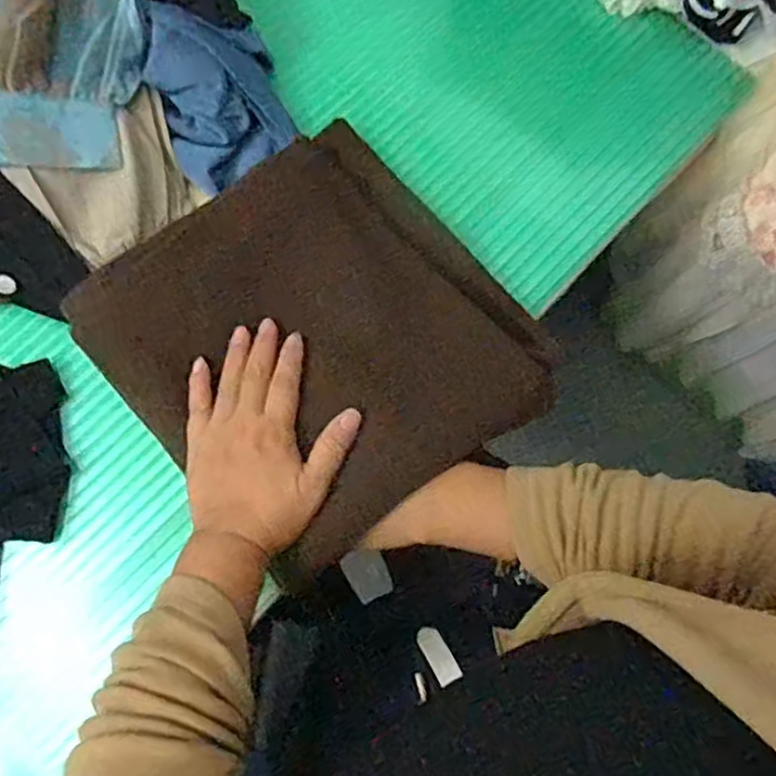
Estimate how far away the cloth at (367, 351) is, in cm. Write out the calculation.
Opposite edges: (166, 452), (459, 241)
True span ≈ 26.0 cm
Span in pixels = √((459 − 166)² + (452 − 241)²) = 361 px
Focal length ≈ 710 px
Distance = focal length × true span ÷ span in pixels = 710 × 26.0 ÷ 361 = 51.1 cm
